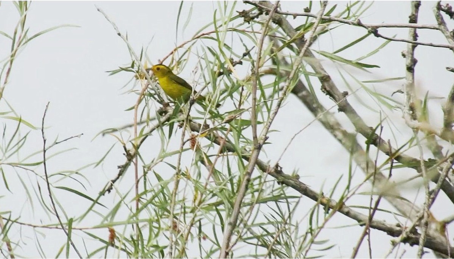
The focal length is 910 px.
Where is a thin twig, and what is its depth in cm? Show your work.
Pixel: (130, 51)
Edge pixels: (95, 5), (160, 96)
Span in the image = √((160 − 95)² + (96 − 5)²) = 112 px
Actual span ≈ 19.2 cm
Distance from the camera = focal length × actual span / span in the image = 910 × 19.2 / 112 = 156.0 cm
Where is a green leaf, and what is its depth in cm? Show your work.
Pixel: (80, 195)
Edge pixels: (56, 186), (106, 207)
Span in the image = √((106 − 56)² + (207 − 186)²) = 54 px
Actual span ≈ 9.1 cm
Distance from the camera = focal length × actual span / span in the image = 910 × 9.1 / 54 = 153.4 cm
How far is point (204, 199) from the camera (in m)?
1.544
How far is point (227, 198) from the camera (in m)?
1.505
